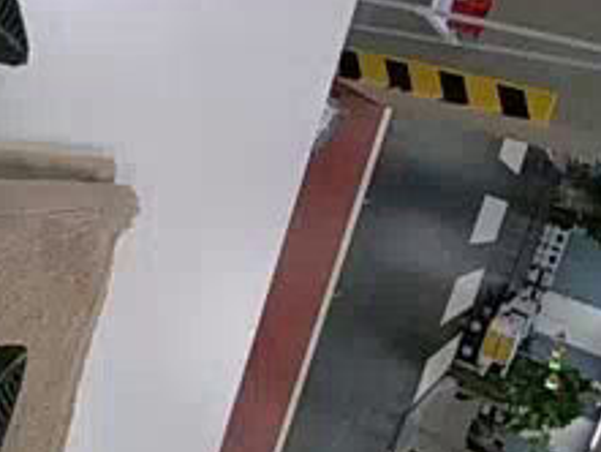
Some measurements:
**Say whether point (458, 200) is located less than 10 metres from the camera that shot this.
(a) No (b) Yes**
b

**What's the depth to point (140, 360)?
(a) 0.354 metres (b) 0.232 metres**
a

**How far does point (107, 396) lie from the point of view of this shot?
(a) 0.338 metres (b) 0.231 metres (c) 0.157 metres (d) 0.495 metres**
a

